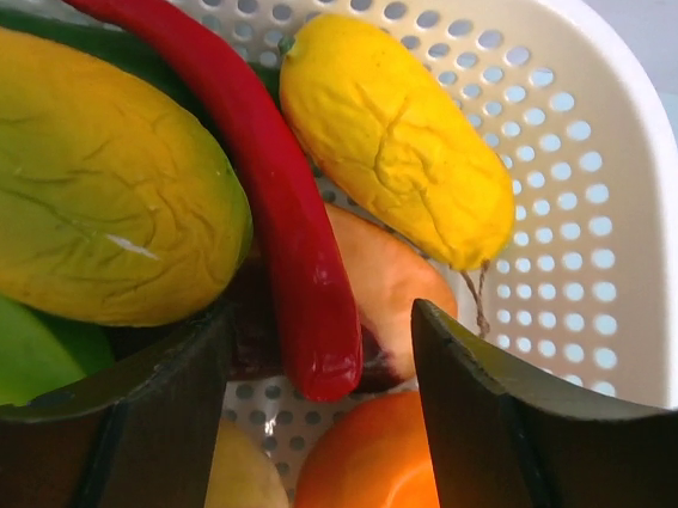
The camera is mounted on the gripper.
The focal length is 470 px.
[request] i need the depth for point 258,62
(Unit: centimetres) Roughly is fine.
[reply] 17
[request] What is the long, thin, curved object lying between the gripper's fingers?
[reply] A chili pepper
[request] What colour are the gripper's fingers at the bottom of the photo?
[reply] The gripper's fingers are black.
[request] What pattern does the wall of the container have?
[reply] Rows of small round holes
